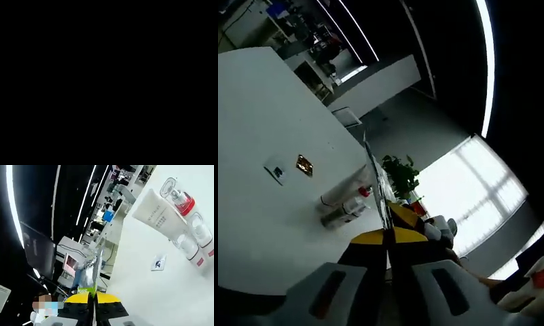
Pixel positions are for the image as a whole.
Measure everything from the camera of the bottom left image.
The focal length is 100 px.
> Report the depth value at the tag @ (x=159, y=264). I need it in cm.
It's about 30.1 cm away.
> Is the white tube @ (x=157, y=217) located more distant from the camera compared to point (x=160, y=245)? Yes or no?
No.
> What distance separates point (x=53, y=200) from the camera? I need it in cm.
Approximately 261.2 cm.
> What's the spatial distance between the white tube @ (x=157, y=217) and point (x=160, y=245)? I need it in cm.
Estimated: 23.0 cm.
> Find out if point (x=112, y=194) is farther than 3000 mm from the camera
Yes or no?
Yes.
